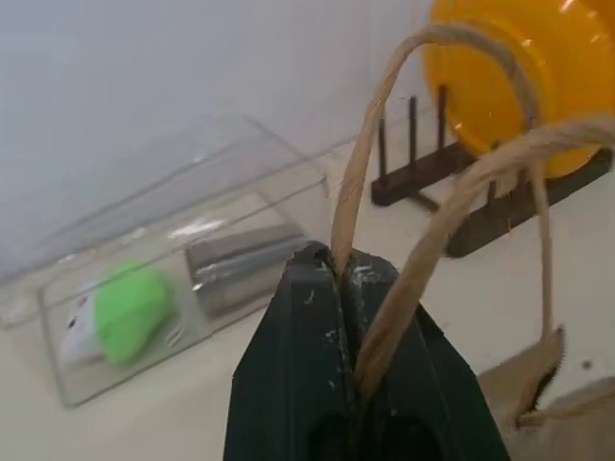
Pixel (104, 175) appears at a camera distance of 47.6 cm.
From the camera's viewpoint, the farther of pixel (101, 302) and pixel (569, 182) is pixel (569, 182).
Of the two, pixel (103, 376) and pixel (221, 160), the one nearest the camera is pixel (103, 376).
